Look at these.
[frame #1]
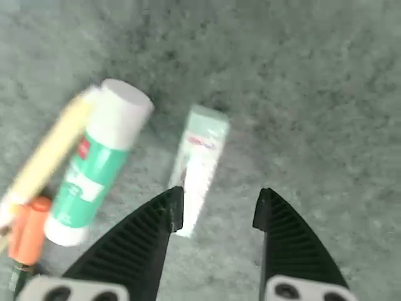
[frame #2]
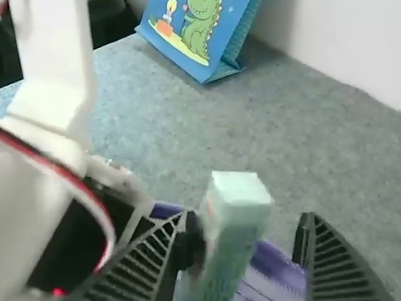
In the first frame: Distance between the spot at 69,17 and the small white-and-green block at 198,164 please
roughly 8.1 cm
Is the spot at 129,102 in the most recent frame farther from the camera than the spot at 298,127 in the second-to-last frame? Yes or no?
yes
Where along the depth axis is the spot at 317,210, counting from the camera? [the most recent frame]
roughly 34.6 cm
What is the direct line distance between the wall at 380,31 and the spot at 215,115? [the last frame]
roughly 25.1 cm
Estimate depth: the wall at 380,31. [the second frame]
roughly 47.0 cm
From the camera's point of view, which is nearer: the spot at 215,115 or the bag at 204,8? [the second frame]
the spot at 215,115
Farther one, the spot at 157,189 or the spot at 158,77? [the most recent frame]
the spot at 158,77
